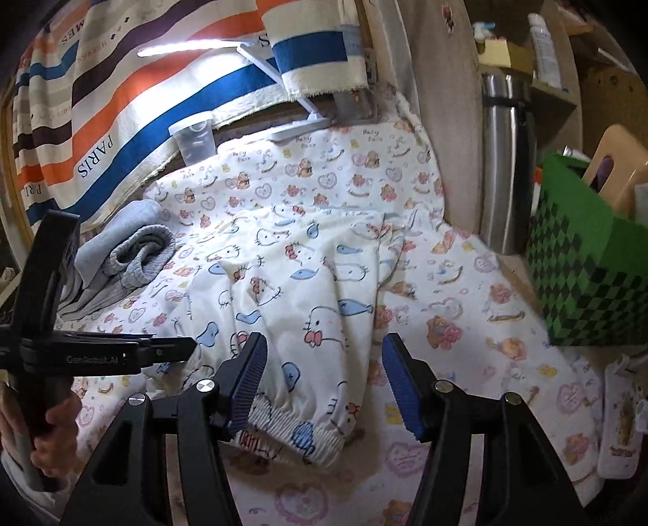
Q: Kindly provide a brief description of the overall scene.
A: Black gripper jaws reach over a surface covered with a pale sheet printed with cartoon characters and hearts, on which a piece of light clothing with a similar cartoon style is laid out. A white lamp, a folded grey cloth and a striped curtain are towards the back, while shelves and a green basket stand on the right. A person's hand holding a black handle is visible at the left edge.
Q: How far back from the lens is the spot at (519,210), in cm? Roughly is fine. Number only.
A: 23
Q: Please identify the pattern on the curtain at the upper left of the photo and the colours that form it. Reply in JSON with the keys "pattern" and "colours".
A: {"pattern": "stripes", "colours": ["white", "blue", "orange", "dark brown"]}
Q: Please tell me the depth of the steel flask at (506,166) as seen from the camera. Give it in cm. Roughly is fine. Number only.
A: 22
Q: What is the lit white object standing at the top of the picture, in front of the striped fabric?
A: It is a desk lamp.
